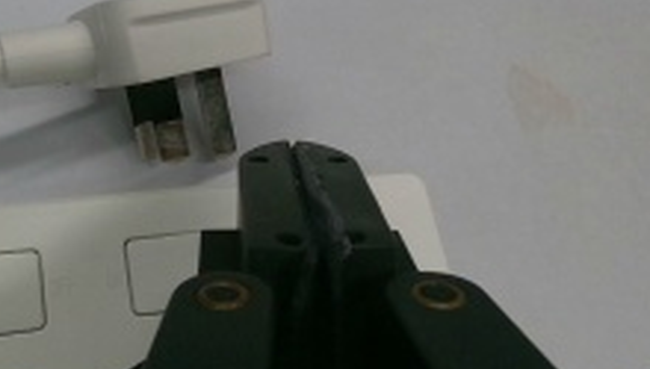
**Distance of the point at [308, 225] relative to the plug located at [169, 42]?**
I get 5.2 cm.

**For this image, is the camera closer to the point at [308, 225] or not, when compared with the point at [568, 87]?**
Yes.

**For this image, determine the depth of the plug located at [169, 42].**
The depth is 11.8 cm.

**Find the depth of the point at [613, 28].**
21.1 cm.

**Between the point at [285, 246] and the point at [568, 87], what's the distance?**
It's about 14.0 cm.

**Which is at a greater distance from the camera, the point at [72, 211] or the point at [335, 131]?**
The point at [335, 131] is deeper.

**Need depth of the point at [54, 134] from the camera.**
Roughly 13.8 cm.

